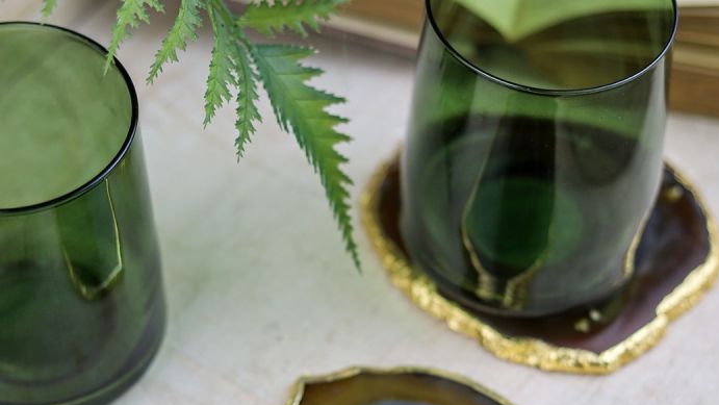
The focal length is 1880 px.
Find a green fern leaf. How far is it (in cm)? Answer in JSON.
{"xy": [309, 123], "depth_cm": 45.8}
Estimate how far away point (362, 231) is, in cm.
52.7
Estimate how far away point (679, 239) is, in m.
0.524
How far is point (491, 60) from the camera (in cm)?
48.9
